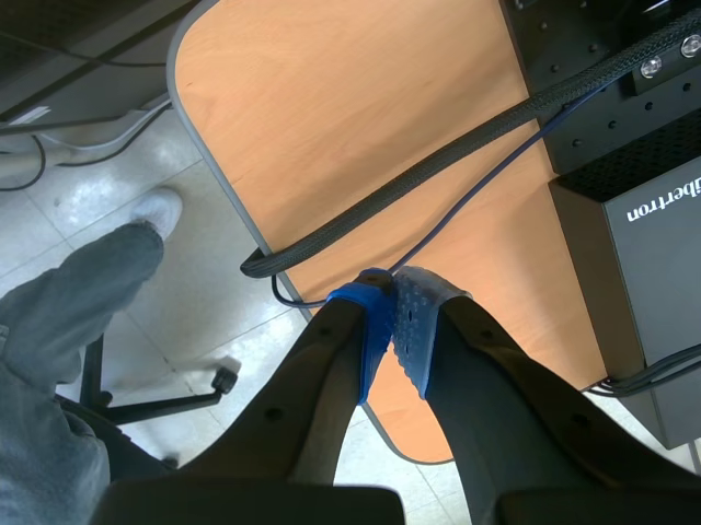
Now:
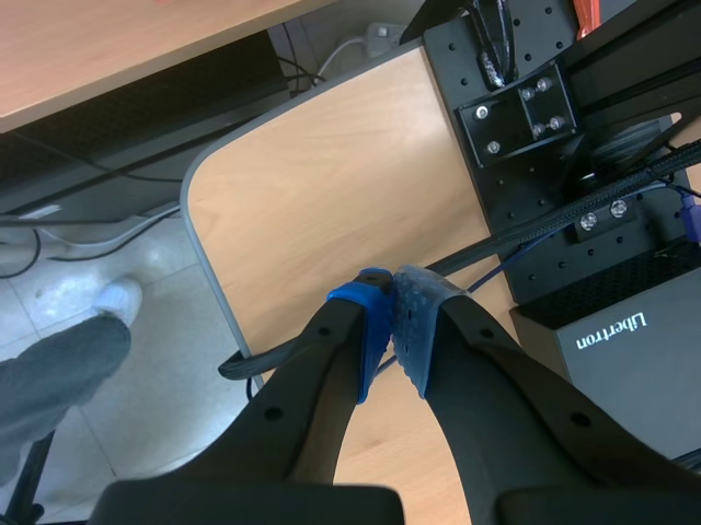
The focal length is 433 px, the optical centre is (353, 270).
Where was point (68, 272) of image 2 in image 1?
[80, 178]
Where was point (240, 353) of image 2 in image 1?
[260, 251]
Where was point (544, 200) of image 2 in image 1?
[597, 45]
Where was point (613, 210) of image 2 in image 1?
[684, 49]
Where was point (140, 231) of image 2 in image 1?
[143, 126]
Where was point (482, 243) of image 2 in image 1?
[519, 106]
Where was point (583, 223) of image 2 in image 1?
[644, 70]
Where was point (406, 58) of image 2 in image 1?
out of view
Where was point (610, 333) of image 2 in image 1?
[667, 200]
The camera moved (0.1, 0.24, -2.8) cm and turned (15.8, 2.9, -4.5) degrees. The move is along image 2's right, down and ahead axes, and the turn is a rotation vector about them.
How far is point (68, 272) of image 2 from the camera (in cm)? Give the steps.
Same point in image 1: (80, 178)
Lens distortion: small
With the camera's turn undone = (80, 178) rotated by (-15.8, -2.9, 4.5) degrees = (60, 276)
Disparity in x = 60 - 68 = -8 px, too small to triangulate
Estimated depth ~ 101.2 cm
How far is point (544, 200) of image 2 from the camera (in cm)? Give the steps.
Same point in image 1: (597, 45)
Lens distortion: small
With the camera's turn undone = (597, 45) rotated by (-15.8, -2.9, 4.5) degrees = (560, 200)
Disparity in x = 560 - 544 = 16 px
Pixels from centre = 560 - 353 = 207 px
Depth = (focal length * move right - pixels from centre * move ahead) / disparity = (433 * 0.1 - 207 * (-2.8)) / 16 = (43.3 - (-579.6)) / 16 = 622.9 / 16 = 38.9 cm
